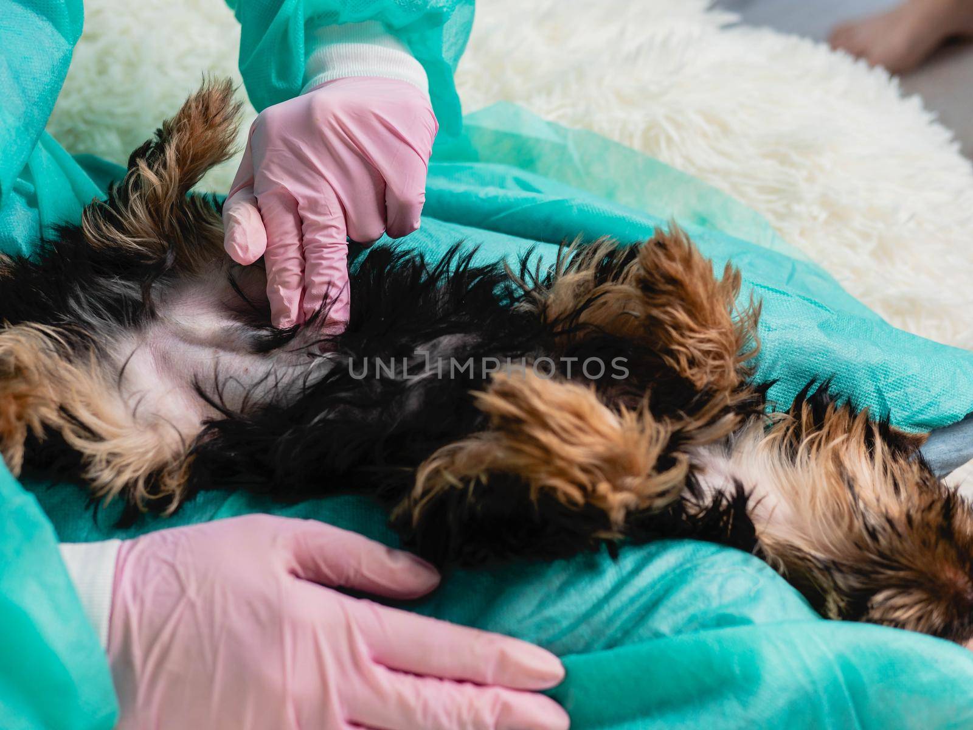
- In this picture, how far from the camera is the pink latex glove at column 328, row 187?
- Roughly 57.7 centimeters from the viewpoint.
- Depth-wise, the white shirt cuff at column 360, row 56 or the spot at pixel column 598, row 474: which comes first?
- The spot at pixel column 598, row 474 is closer to the camera.
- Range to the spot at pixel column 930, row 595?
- Approximately 50.8 centimeters.
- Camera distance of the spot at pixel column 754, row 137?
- 85.2 centimeters.
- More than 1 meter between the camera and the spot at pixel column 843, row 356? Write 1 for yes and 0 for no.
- 0
